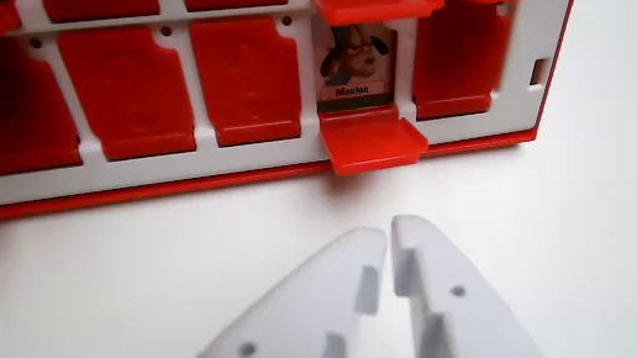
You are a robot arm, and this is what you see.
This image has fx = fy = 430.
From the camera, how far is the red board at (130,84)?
11.5 centimetres
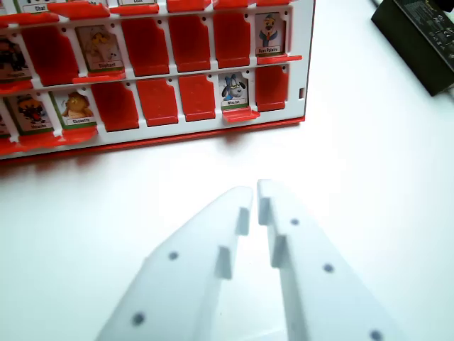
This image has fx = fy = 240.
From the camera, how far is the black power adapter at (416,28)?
25.0 centimetres
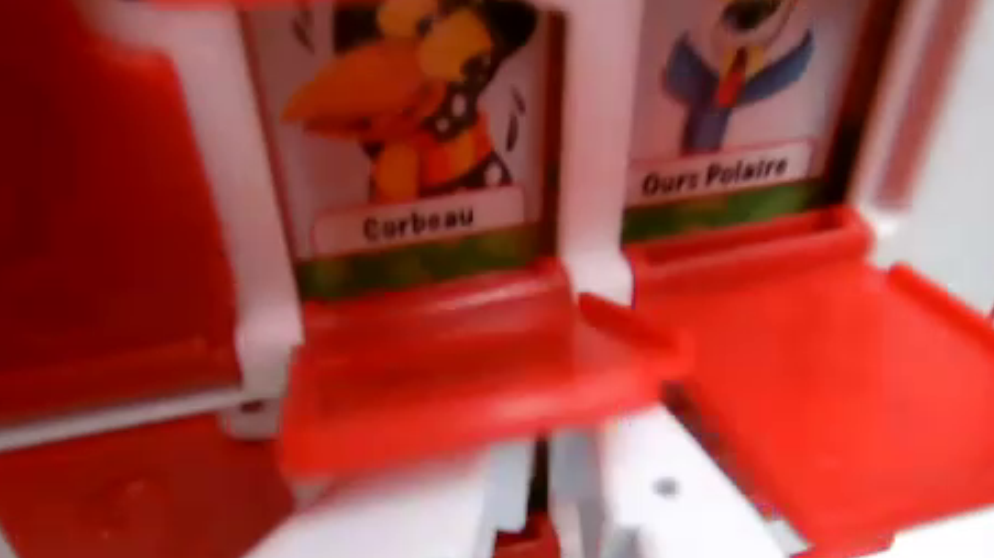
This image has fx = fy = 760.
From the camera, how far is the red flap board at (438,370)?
6.5 centimetres
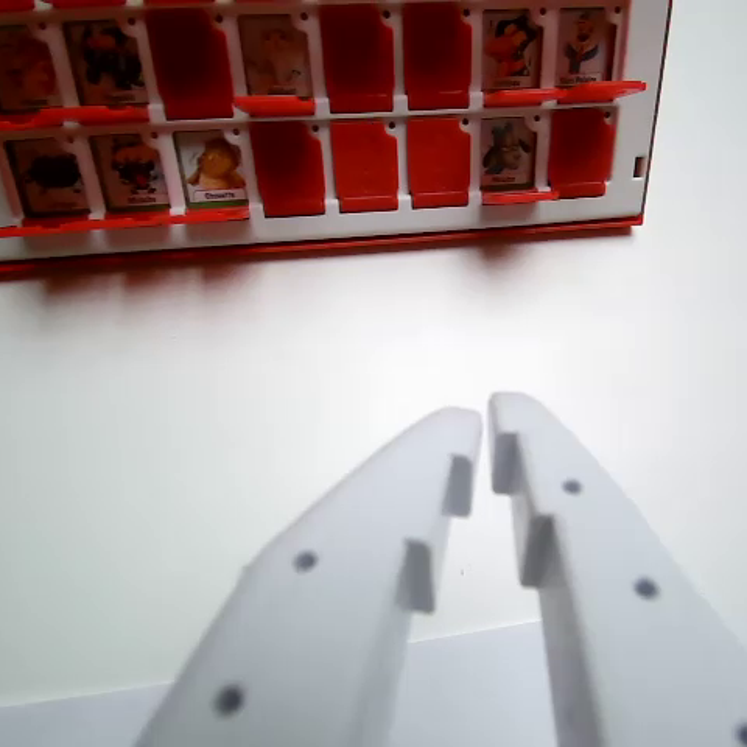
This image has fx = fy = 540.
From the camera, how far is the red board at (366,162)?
22.7 centimetres
